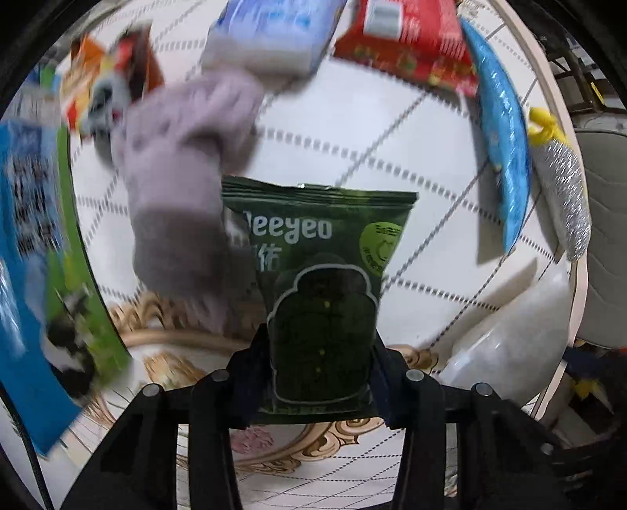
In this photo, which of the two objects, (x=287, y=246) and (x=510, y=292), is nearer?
(x=287, y=246)

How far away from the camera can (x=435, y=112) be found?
0.308 ft

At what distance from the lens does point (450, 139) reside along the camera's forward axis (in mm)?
97

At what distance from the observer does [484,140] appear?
9.8 cm

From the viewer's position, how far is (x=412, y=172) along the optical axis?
0.101 m

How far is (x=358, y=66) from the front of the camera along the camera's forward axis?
86 mm

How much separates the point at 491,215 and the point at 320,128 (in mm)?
106

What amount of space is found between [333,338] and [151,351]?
4.47 inches

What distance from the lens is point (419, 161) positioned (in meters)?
0.100

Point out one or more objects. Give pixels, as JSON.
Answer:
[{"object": "pale purple glove", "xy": [183, 168]}, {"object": "red packet", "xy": [407, 42]}, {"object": "blue-white tissue pack", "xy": [274, 31]}, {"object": "blue-green pack", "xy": [39, 255]}, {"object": "orange box", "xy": [86, 86]}]

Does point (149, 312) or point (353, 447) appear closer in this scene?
point (149, 312)

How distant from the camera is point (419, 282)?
114 millimetres

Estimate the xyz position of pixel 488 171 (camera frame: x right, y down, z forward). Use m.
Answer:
(0.099, -0.054, 0.104)

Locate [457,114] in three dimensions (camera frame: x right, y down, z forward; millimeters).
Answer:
(77, -81, 94)

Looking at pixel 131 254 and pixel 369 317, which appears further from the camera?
pixel 131 254

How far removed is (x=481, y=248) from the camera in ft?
0.370

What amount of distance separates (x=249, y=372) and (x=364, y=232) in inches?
2.33
